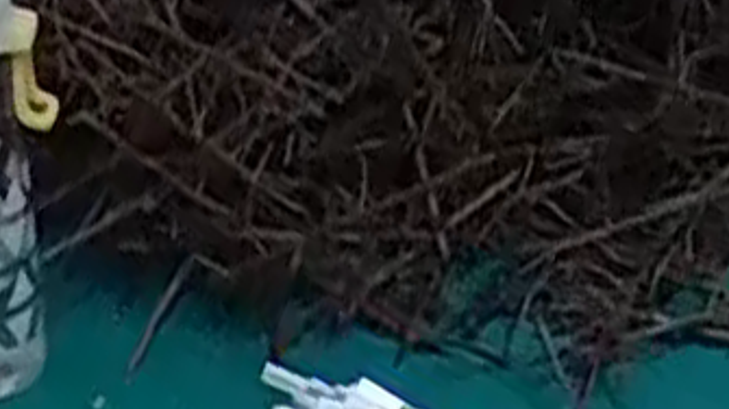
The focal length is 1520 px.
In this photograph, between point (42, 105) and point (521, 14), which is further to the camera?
point (521, 14)

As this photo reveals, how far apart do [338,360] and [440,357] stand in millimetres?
45

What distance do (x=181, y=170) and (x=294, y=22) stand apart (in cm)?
8.1

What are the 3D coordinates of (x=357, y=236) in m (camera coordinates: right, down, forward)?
(-0.003, 0.014, 0.677)

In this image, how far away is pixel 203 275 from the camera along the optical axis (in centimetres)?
67.0

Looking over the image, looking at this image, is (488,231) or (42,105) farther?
(488,231)

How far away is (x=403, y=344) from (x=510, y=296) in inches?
2.28

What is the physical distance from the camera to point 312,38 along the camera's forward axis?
0.665 meters

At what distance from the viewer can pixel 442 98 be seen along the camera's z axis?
66.8cm

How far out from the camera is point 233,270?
670 mm

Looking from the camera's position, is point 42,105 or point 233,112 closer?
point 42,105

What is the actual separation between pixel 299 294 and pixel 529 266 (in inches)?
4.20

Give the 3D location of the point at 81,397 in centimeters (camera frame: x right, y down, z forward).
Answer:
(-11.8, 8.0, 63.5)

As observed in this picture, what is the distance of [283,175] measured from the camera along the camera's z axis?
667 mm

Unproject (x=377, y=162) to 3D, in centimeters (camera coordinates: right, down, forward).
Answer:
(0.6, -1.9, 68.3)

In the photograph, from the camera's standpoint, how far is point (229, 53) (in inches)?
25.99

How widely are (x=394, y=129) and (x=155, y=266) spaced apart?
122 millimetres

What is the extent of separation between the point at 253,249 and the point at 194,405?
81 millimetres

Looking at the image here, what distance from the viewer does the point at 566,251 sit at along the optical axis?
699mm

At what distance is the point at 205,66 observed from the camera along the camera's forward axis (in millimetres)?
650

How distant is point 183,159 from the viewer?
0.655 meters
